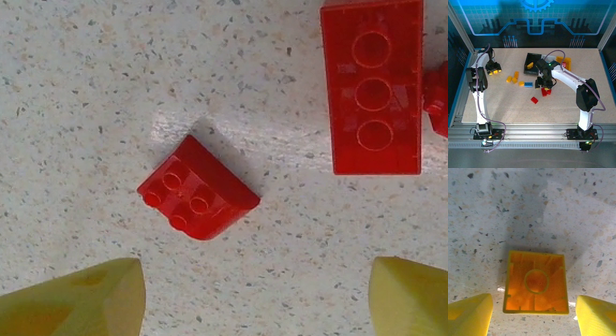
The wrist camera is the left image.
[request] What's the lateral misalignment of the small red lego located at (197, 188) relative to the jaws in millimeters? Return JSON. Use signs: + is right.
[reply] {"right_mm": -25}
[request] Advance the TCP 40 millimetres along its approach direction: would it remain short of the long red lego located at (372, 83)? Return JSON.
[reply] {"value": true}
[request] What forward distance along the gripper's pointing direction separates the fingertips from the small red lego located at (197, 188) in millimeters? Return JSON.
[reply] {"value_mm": 86}
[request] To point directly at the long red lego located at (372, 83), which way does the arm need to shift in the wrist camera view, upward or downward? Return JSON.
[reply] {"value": "up"}
